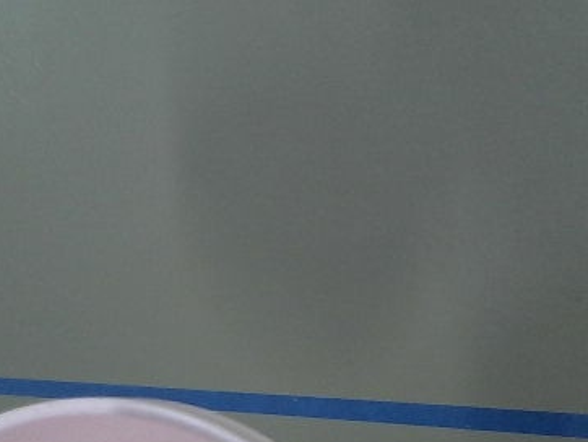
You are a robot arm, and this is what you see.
**Along the viewing direction, how far away is the surface at (509, 329)? Report lengths in centimetres. Roughly is fine.**
31

**How far does the surface at (338, 259) lie from the point of view of this shot? Report lengths in centimetres. Roughly is fine.**
35

**camera to the surface at (572, 294) distance pls
Report lengths in centimetres. Roughly is fine.**
30

**how far is it the surface at (210, 148) to the surface at (338, 259)
Report lengths in centimetres. Roughly is fine.**
9

**What distance is there between the surface at (73, 395) and the surface at (509, 329)? Report lengths in centimetres. Roughly is fine.**
24

**Give me the range from the camera to the surface at (44, 116). Report lengths in centimetres. Roughly is fine.**
43

**What's the camera's distance to the surface at (73, 395)? Report lengths in centimetres. Roughly is fine.**
41

